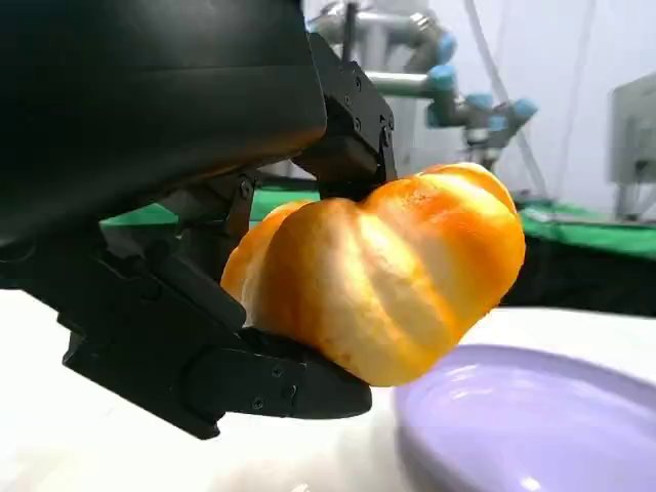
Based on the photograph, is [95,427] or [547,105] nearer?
[95,427]

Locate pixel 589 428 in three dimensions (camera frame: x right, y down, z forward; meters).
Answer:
(0.164, 0.116, 0.255)

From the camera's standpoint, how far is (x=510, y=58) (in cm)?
158.8

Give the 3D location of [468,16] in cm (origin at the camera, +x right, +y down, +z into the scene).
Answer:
(53.4, -91.4, 157.7)

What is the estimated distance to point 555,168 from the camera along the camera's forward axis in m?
1.65

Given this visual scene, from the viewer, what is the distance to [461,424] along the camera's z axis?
0.25 metres

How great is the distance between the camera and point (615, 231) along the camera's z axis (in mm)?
790

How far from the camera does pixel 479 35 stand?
5.205ft

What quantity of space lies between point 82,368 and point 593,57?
76.71 inches

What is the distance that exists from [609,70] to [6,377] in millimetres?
1956

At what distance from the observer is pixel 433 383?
28.2cm

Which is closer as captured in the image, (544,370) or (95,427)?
(95,427)

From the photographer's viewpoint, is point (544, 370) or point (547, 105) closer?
point (544, 370)

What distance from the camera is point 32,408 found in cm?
23.8

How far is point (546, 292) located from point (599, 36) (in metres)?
1.27

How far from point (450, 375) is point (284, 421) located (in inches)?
4.91

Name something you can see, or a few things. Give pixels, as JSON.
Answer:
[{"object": "roll", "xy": [390, 271]}]

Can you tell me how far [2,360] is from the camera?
0.955 feet
